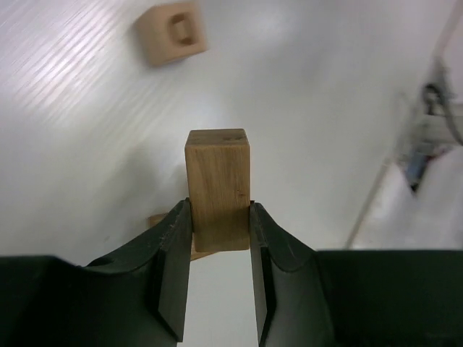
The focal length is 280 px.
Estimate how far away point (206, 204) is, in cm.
14.0
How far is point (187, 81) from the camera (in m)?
0.204
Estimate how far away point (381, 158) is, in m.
0.395
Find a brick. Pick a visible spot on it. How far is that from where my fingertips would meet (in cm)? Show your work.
Where the fingertips would meet: pixel (221, 209), depth ≈ 14.9 cm
Brick: pixel (217, 181), depth ≈ 13.5 cm
Ahead = object depth − fingertip depth = 13.5 − 14.9 = -1.4 cm
Right of the fingertips ≈ -0.1 cm
Down from the fingertips ≈ -1.5 cm
Distance = √(ahead² + right² + down²) = √((-1.4)² + (-0.1)² + (-1.5)²) = 2.1 cm
